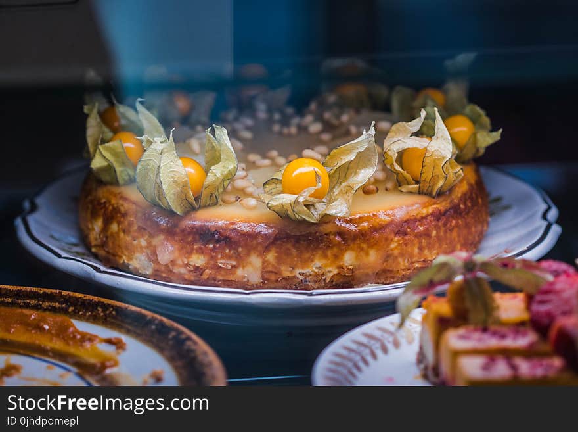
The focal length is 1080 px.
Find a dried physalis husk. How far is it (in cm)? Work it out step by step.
Pixel: (472, 282)
Edges: (397, 298), (551, 275)
Size in the image = sqrt((551 - 397)^2 + (298 - 275)^2) = 156 px
True size: about 7.1 cm
Distance from the camera = focal length * true size / size in the image = 1080 * 7.1 / 156 = 49.2 cm
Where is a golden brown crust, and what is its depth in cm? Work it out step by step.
Pixel: (280, 240)
Edges: (86, 240), (483, 234)
Size in the image = sqrt((483 - 86)^2 + (240 - 234)^2) = 397 px
True size: about 21.9 cm
Distance from the camera = focal length * true size / size in the image = 1080 * 21.9 / 397 = 59.6 cm
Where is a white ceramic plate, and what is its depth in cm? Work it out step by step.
Pixel: (240, 305)
Edges: (39, 258), (552, 246)
Size in the image = sqrt((552 - 39)^2 + (258 - 246)^2) = 513 px
True size: about 29.0 cm
Distance from the camera = focal length * true size / size in the image = 1080 * 29.0 / 513 = 61.1 cm
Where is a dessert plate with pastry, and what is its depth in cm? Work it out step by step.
Pixel: (284, 205)
Edges: (16, 221), (540, 193)
Size in the image = sqrt((540 - 16)^2 + (221 - 193)^2) = 525 px
True size: about 29.3 cm
Distance from the camera = focal length * true size / size in the image = 1080 * 29.3 / 525 = 60.3 cm
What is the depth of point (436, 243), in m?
0.610
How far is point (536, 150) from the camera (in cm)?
66.4
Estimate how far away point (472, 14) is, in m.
0.600
